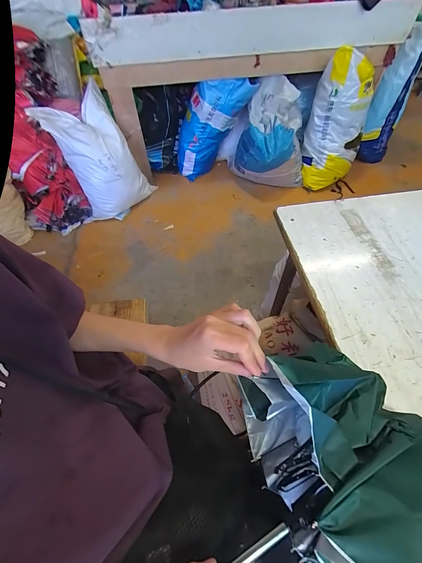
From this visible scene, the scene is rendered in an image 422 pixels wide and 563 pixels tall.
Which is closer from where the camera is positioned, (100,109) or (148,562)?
(148,562)

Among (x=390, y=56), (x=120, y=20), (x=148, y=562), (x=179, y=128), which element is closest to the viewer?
(x=148, y=562)

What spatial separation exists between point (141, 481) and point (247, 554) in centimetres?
12.5

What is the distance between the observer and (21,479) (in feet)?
0.760

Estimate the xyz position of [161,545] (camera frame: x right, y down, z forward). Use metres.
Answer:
(-0.052, 0.277, 0.267)

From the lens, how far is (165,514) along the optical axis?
0.285m

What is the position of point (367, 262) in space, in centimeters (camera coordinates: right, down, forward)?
(31.8, -3.9, 51.7)

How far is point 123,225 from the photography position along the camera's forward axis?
5.716ft

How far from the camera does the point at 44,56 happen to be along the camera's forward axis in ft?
5.973

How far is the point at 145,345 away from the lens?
1.075 feet

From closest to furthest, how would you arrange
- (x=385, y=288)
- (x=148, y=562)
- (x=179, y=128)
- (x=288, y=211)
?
(x=148, y=562)
(x=385, y=288)
(x=288, y=211)
(x=179, y=128)

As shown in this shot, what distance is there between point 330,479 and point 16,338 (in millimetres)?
346

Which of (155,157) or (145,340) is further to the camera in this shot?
(155,157)

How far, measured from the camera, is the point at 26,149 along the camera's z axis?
67.34 inches

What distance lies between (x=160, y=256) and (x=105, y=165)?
0.656 meters

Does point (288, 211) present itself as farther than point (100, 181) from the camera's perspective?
No

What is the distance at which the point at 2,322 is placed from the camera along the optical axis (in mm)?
254

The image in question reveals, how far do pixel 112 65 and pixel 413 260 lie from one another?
178.1 cm

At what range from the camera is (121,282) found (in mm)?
1479

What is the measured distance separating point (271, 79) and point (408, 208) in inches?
53.57

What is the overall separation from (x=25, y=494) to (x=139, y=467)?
10.2cm

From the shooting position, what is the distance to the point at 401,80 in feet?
5.314

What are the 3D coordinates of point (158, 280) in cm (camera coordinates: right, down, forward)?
(-30.5, -0.3, 147.5)
